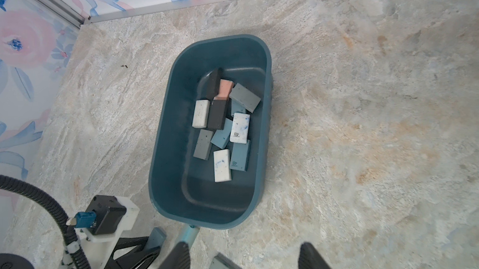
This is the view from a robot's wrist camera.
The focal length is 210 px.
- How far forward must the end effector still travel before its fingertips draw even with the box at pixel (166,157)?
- 207 millimeters.
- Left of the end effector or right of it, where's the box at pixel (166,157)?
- Left.
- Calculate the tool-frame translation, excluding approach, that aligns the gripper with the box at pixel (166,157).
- Left 121 millimeters / down 85 millimeters.
